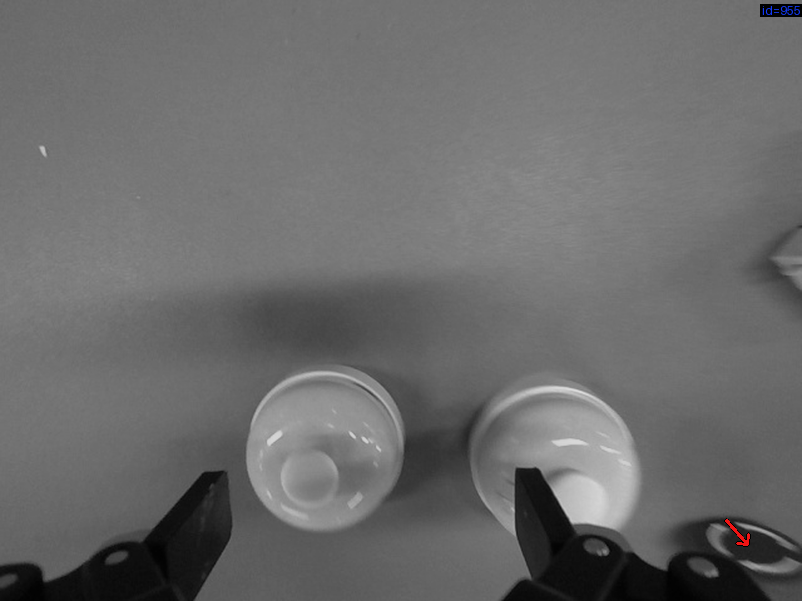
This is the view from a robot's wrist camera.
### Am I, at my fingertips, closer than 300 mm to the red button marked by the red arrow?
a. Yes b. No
a

